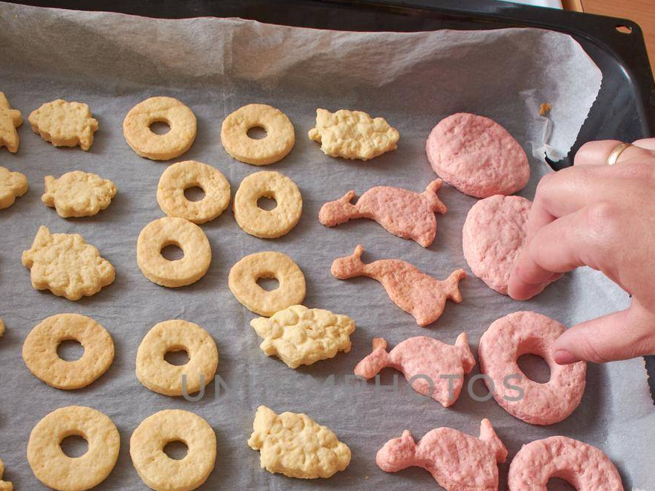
estimated width of the ring-shaped cookie at (514, 379)	50 millimetres.
